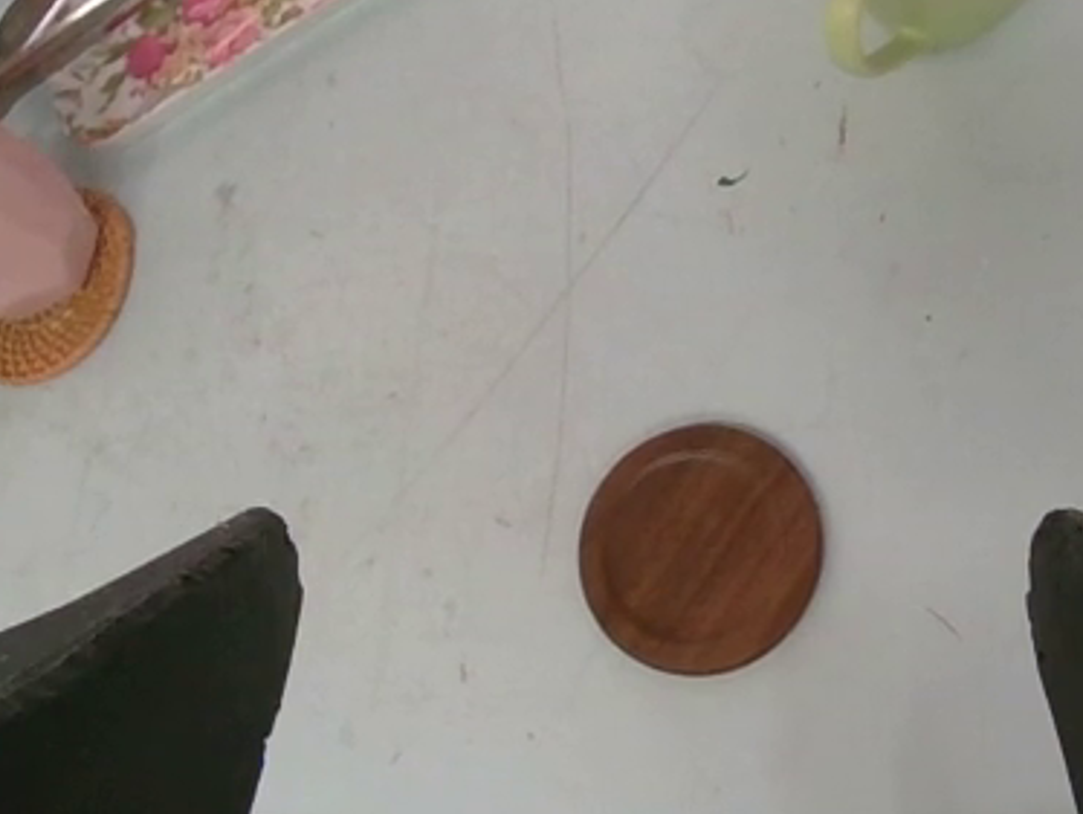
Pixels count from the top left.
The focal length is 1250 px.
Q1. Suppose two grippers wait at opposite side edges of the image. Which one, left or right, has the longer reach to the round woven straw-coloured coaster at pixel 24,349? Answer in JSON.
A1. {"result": "right"}

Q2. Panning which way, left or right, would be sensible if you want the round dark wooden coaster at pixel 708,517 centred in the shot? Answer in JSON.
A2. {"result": "right"}

